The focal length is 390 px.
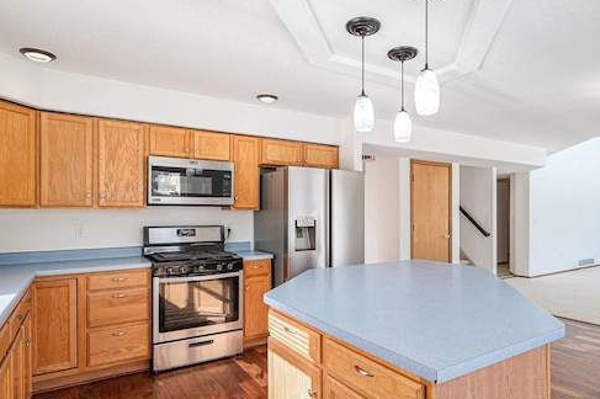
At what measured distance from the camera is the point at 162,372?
3.17 meters

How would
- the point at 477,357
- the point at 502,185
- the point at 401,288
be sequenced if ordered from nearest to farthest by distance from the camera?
1. the point at 477,357
2. the point at 401,288
3. the point at 502,185

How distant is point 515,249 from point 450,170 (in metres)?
2.68

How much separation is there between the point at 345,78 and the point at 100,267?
7.70 feet

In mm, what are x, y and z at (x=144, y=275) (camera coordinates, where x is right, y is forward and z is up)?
(-1207, 3157, -601)

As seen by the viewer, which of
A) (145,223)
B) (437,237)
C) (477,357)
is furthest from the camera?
(437,237)

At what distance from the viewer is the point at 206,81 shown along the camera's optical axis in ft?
10.7

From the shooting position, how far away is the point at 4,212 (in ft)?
10.5

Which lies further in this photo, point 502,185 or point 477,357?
point 502,185

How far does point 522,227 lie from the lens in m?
7.02

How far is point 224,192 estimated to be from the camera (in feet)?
12.1

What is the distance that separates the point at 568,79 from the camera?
302 cm

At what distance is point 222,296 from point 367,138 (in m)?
2.20

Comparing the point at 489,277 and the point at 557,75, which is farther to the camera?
the point at 557,75

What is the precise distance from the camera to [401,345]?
114cm

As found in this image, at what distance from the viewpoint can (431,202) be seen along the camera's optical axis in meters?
5.70

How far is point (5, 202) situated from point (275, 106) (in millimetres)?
2268

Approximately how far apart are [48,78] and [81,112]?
0.31m

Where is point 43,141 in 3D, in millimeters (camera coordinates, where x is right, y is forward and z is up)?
(-1887, 3100, 428)

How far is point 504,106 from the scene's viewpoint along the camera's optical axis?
12.4 feet

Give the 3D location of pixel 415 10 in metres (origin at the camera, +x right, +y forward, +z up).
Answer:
(0.62, 2.07, 1.01)

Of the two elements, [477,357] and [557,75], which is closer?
[477,357]

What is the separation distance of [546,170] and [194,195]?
6.96 metres
